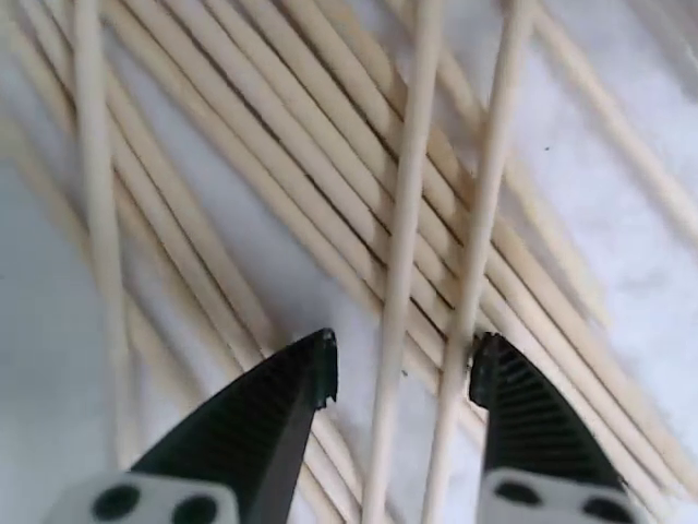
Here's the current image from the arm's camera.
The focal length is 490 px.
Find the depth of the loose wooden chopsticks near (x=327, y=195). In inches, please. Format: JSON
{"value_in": 4.9}
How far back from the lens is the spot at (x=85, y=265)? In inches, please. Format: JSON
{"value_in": 5.0}
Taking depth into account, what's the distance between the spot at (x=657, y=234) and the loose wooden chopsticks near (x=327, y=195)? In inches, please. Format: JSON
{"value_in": 3.5}
